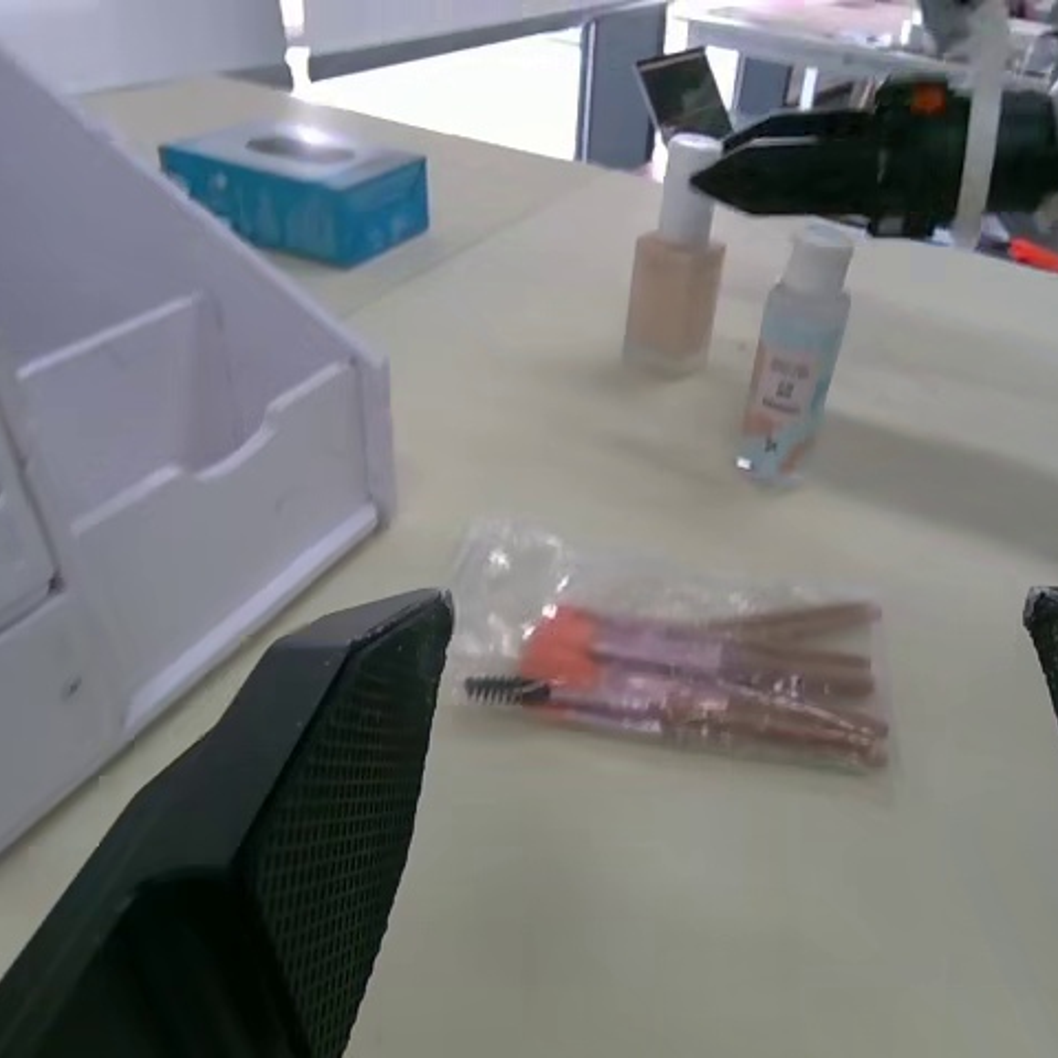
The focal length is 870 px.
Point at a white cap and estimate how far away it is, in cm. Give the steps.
Pixel: (686, 219)
Endpoints: (683, 244), (695, 134)
Span in pixels = √((695 - 683)² + (244 - 134)²) = 111 px
True span ≈ 4.7 cm
Distance = focal length × true span / span in pixels = 870 × 4.7 / 111 = 36.8 cm
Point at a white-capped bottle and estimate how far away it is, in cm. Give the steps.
Pixel: (807, 307)
Endpoints: (764, 481), (828, 225)
Span in pixels = √((828 - 764)² + (481 - 225)²) = 264 px
True span ≈ 10.6 cm
Distance = focal length × true span / span in pixels = 870 × 10.6 / 264 = 34.9 cm
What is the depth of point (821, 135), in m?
0.347
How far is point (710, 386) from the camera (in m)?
0.421
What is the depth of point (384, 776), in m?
0.078
